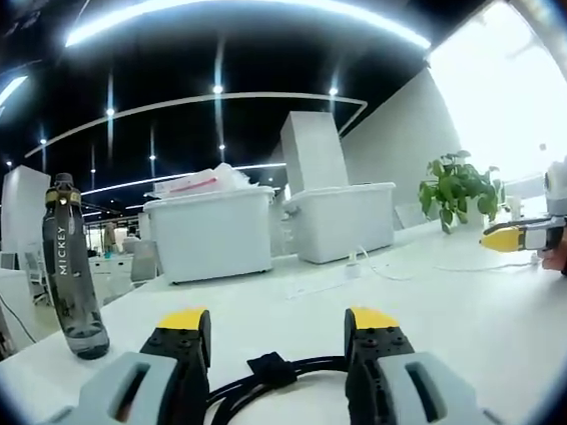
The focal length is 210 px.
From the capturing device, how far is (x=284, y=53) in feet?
6.752

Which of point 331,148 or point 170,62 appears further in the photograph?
point 331,148

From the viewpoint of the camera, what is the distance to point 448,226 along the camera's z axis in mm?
665

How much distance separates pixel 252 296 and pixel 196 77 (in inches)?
112.08

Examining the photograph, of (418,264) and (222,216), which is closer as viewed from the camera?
(418,264)

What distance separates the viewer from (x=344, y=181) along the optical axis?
305.4 cm

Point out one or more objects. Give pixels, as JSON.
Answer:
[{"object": "black data cable", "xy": [269, 378]}, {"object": "potted plant", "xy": [460, 188]}, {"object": "white desktop", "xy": [472, 315]}, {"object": "dark water bottle", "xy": [68, 268]}]

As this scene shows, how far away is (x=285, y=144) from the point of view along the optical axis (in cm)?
349.2

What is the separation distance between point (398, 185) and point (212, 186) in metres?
3.094

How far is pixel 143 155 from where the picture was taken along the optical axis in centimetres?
370.4

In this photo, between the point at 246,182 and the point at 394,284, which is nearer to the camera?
the point at 394,284

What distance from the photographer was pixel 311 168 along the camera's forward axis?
9.695 feet

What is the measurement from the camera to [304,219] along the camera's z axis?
710mm

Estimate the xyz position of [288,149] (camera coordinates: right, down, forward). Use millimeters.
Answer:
(78, -1045, 3392)

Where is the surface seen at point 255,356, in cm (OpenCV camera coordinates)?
(-3.0, 16.6, 19.9)

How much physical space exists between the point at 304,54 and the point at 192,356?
9.471 feet

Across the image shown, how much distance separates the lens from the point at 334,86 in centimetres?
274.8

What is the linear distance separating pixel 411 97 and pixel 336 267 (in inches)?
119.06
